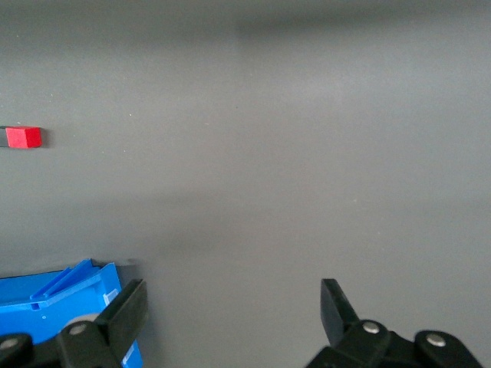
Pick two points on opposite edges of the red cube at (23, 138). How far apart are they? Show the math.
Real span ≈ 3.9 cm
Edges: (23, 126), (23, 148)
Span in the image = 148 − 126 = 22 px
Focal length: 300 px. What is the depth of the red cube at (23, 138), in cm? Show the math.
Depth = focal length × real span / span in the image = 300 × 3.9 / 22 = 53.2 cm
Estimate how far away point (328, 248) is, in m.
0.60
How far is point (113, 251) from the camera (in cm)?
61.5
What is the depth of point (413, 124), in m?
0.54
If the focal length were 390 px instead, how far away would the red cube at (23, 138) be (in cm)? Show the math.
Depth = focal length × real span / span in the image = 390 × 3.9 / 22 = 69.1 cm
